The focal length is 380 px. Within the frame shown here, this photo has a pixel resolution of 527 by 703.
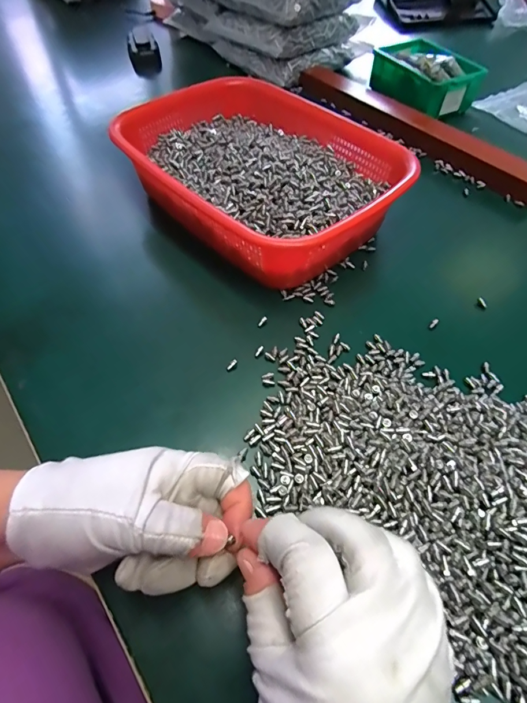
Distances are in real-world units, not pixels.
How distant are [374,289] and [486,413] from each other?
0.15 meters

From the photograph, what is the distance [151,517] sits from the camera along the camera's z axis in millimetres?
179

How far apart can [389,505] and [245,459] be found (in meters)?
0.10

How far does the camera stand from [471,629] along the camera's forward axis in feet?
0.67

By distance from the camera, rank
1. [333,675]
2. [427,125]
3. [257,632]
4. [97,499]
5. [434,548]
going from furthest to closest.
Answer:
[427,125] > [434,548] > [97,499] > [257,632] > [333,675]

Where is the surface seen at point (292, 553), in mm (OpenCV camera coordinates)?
(11, 81, 151)

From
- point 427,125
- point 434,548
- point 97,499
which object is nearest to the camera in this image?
point 97,499

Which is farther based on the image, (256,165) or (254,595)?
(256,165)

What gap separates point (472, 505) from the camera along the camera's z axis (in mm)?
232

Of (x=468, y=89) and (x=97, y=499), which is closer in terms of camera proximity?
(x=97, y=499)

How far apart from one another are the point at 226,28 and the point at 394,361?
64.6 centimetres

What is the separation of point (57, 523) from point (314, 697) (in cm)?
13.2

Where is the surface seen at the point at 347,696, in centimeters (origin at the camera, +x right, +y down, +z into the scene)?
(2.8, 11.3, 12.3)

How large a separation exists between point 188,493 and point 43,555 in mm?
74

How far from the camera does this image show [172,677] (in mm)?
205

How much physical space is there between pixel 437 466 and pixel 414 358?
0.09 metres

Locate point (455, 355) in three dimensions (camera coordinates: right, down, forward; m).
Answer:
(0.161, 0.003, 0.315)

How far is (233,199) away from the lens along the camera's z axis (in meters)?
0.36

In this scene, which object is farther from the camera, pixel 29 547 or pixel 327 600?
pixel 29 547

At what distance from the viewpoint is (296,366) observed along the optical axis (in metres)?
0.30

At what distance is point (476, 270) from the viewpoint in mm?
382

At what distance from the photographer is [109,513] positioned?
178 millimetres

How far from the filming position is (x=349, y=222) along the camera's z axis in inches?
11.94
